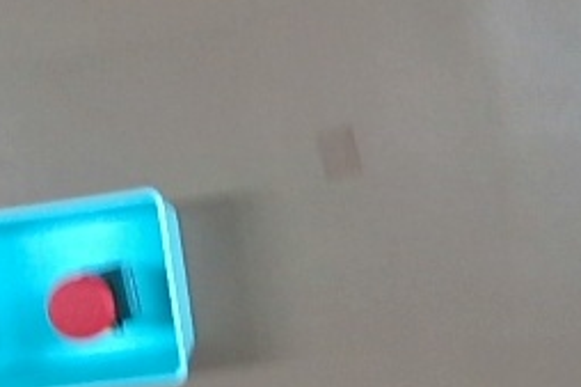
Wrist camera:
- Planning a pinch grasp: is the red button @ column 81, row 307 narrower than the 2 cm finger gap? Yes or no?
= No
